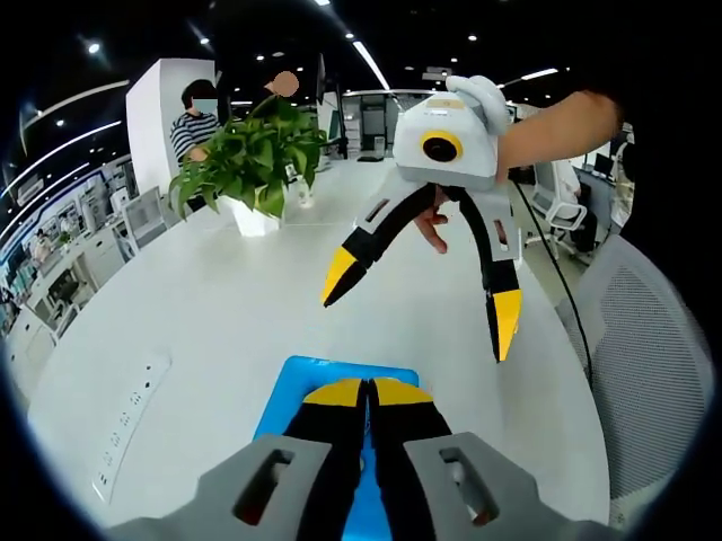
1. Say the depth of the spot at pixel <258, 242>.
53.3 cm
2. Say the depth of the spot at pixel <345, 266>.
19.0 cm
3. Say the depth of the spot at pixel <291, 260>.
45.2 cm
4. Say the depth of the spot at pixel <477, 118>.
11.4 cm
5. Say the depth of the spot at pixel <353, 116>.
489.4 cm
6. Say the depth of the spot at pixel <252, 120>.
42.0 cm
